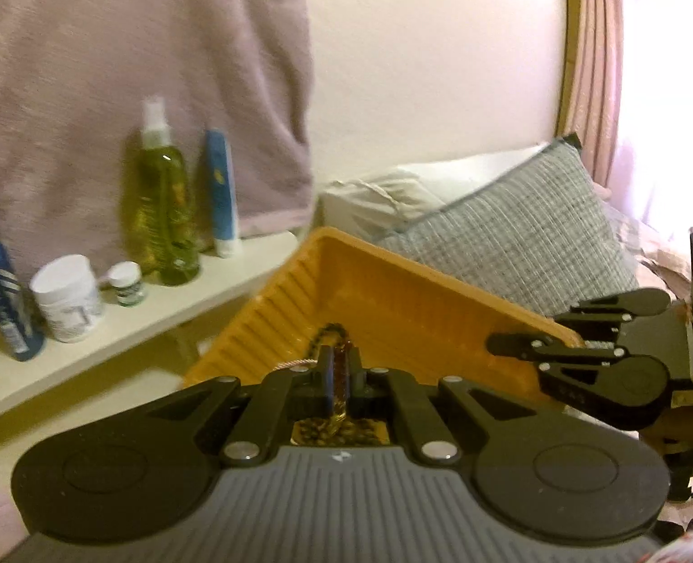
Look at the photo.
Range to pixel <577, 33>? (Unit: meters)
Roughly 1.086 meters.
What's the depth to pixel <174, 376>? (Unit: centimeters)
Maybe 32.4 centimeters.
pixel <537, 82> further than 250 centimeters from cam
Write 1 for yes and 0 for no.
0
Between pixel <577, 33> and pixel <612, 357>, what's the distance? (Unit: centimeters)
Close to 195.3 centimeters.
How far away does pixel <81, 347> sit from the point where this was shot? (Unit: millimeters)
Pixel <81, 347> sits about 218 millimeters away.
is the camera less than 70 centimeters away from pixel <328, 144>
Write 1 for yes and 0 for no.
1
